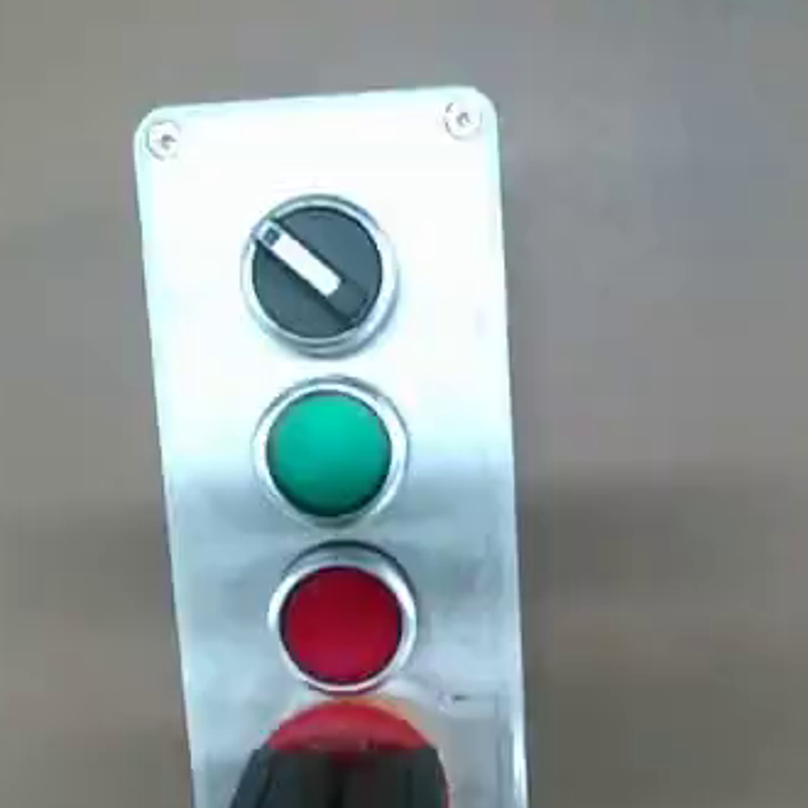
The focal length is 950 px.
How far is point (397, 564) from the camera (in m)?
0.190
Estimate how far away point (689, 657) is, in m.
0.263
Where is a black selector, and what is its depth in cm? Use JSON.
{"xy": [317, 275], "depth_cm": 17.3}
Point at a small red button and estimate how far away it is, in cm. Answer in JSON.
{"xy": [341, 620], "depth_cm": 18.3}
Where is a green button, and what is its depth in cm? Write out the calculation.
Position in the image: (331, 446)
Edge pixels: (328, 390), (328, 517)
Apparent size = 517 - 390 = 127 px
Real size: about 2.4 cm
Depth = focal length * real size / apparent size = 950 * 2.4 / 127 = 18.0 cm
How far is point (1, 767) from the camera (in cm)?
27.3
